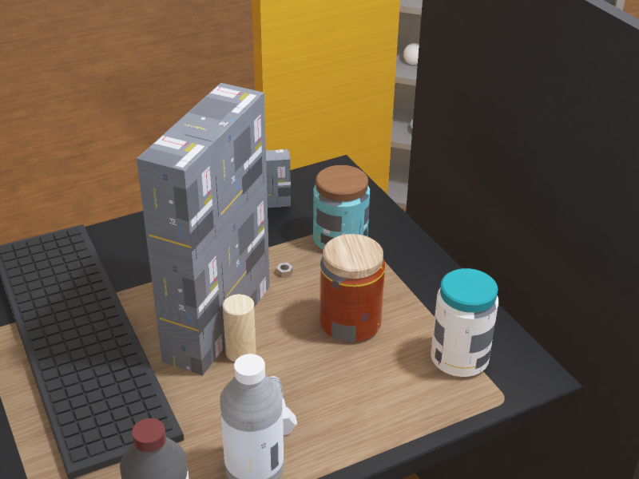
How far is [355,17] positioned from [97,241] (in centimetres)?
113.4

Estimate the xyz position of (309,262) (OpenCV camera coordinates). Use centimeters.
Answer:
(-1.4, 3.2, 132.9)

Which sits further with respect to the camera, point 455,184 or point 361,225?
point 455,184

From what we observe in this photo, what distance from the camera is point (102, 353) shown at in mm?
1161

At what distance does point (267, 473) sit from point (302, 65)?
4.717ft

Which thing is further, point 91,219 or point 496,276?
point 91,219

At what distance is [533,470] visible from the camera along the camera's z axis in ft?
5.133

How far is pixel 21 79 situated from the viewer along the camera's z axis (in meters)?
3.359

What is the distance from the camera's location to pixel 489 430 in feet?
3.605

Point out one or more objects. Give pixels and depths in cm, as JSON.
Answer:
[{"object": "nut", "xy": [284, 270], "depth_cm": 131.4}, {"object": "bottle", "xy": [252, 422], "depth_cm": 95.4}]

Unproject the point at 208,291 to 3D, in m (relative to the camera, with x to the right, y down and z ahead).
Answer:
(-0.128, 0.060, 1.105)

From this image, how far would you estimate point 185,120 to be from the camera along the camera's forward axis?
105.4 centimetres

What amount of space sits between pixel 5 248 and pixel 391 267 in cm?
53.2

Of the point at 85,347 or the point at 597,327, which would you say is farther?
the point at 597,327

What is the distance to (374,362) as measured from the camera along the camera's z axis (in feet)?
3.846

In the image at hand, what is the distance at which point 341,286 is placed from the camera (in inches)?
44.97

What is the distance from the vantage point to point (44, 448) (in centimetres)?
106.1

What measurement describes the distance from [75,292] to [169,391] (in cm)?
21.3
